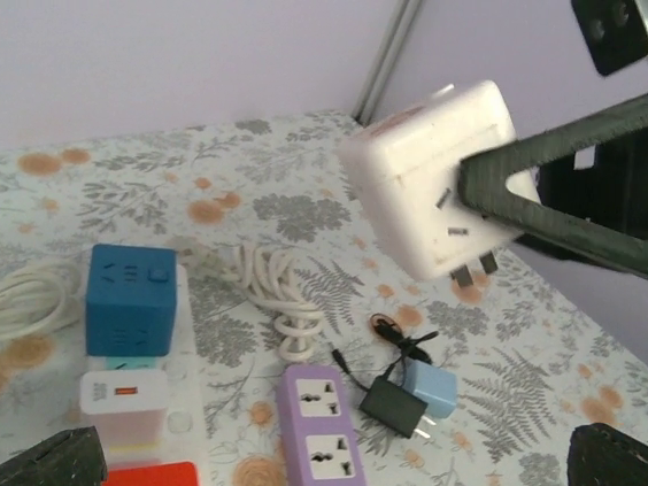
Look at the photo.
Of the left or right border of the picture, which does the cube at (132,292) sit away from?
1. right
2. left
1
Someone who gets it right says the small white adapter at (122,395) is on which side of the gripper in the camera view, right or left?
1. right
2. left
2
